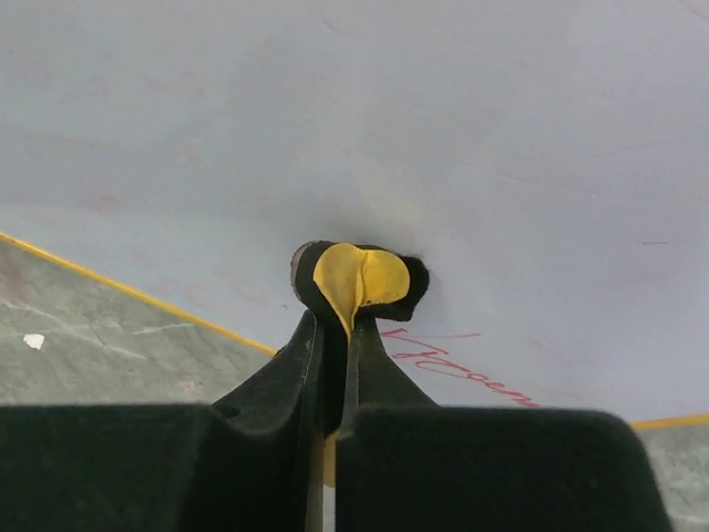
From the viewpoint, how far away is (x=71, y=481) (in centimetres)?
3.1

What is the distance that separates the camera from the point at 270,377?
92 mm

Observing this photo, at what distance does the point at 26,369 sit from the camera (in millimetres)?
252

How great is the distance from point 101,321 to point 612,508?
269 millimetres

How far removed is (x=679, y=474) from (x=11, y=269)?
418 millimetres

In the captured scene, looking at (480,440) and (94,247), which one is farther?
(94,247)

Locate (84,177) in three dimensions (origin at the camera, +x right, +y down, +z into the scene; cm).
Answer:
(-13.6, -4.4, 24.2)

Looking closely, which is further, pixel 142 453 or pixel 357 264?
pixel 357 264

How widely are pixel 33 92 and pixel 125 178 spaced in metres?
0.058

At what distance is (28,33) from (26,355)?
160 millimetres

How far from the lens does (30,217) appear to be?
242 mm

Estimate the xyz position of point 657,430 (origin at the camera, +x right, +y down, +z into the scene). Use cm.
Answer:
(19.6, 10.6, 30.5)

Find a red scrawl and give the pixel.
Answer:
(460,372)

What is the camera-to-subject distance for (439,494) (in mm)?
30

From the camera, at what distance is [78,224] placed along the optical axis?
0.245 m

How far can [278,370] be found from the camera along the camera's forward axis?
0.315 feet

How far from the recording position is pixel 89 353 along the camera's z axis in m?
0.255
